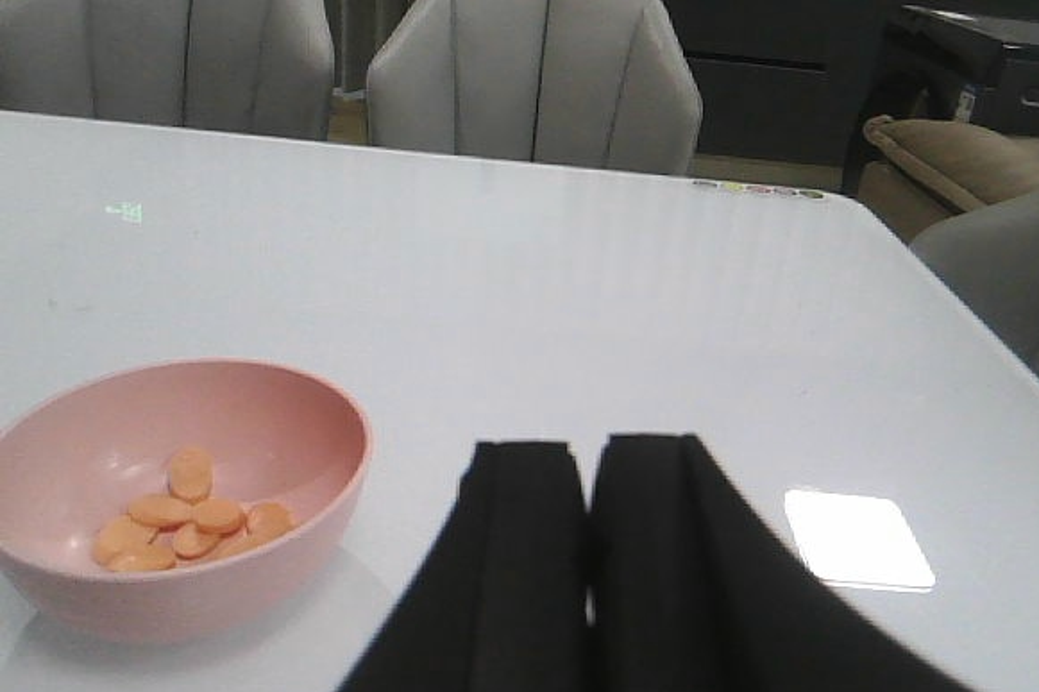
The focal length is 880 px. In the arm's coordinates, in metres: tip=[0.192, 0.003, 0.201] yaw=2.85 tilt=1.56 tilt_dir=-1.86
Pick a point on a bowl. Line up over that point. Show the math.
Bowl: pixel (288, 440)
Where the gripper would land: (589, 505)
Error right in the picture ~ -0.120 m
Error up in the picture ~ 0.240 m
Picture right, in the arm's axes = (cos(yaw), sin(yaw)) = (cos(2.85), sin(2.85)) = (-0.958, 0.287)
Picture up, in the arm's axes = (-sin(yaw), cos(yaw)) = (-0.287, -0.958)
Move = error right * picture right + error up * picture up = -0.120 * (-0.958, 0.287) + 0.240 * (-0.287, -0.958) = (0.046, -0.264) m
Target = tip + move = (0.192, 0.003) + (0.046, -0.264) = (0.238, -0.261) m
Length of the move = sqrt(0.046**2 + (-0.264)**2) = 0.268 m
Already lined up (within 0.02 m)? 0.268 >= 0.02, so no
